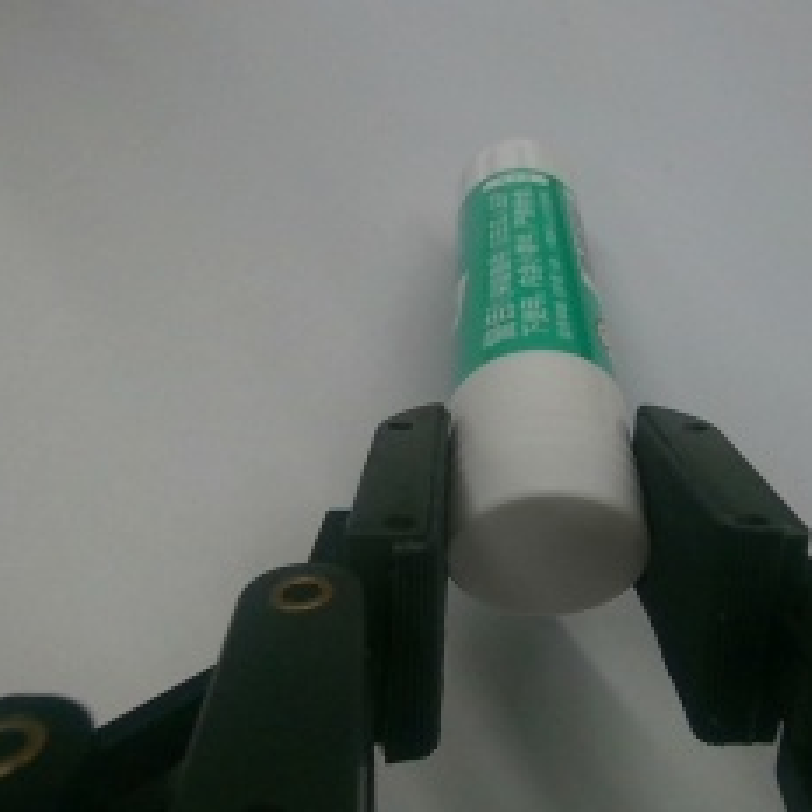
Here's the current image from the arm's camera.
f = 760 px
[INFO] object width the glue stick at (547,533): 1.9 cm
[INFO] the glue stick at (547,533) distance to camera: 8.0 cm
